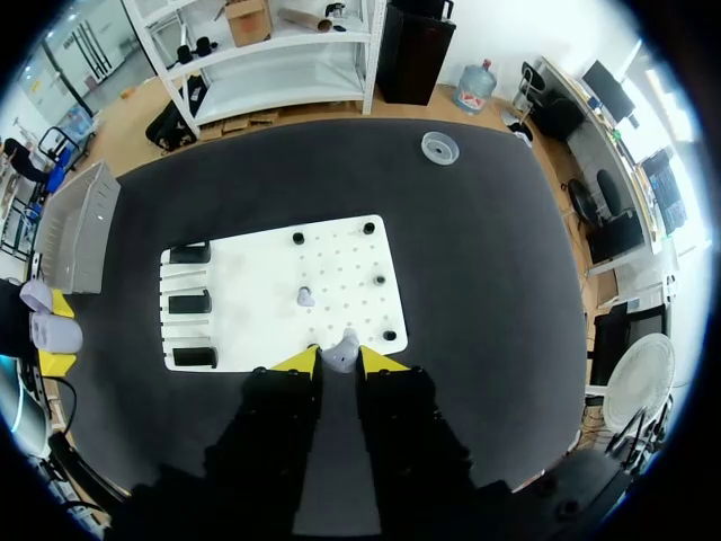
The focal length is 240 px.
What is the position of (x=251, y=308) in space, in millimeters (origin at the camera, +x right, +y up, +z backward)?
(-105, -49, -245)

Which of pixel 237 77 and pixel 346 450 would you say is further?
pixel 237 77

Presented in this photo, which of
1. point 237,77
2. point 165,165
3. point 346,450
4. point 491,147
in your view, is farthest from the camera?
point 237,77

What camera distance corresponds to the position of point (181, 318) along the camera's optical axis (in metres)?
0.235

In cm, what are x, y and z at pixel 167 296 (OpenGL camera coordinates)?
(-23.1, -4.3, -24.1)

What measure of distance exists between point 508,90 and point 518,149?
6.471 feet

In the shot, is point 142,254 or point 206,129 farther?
point 206,129

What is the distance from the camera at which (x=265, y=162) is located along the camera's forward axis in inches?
11.97

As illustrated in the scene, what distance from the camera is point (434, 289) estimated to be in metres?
0.266

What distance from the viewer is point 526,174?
33.3cm

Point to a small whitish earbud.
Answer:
(339,351)

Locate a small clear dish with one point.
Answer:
(439, 148)

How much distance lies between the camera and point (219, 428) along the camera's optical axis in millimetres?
204

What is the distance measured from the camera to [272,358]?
0.232m

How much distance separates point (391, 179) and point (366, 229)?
0.300 ft

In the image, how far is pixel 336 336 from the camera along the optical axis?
24.3 cm

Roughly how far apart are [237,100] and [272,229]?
4.723 ft

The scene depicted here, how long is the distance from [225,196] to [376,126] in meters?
0.251

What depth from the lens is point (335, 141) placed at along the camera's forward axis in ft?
1.046
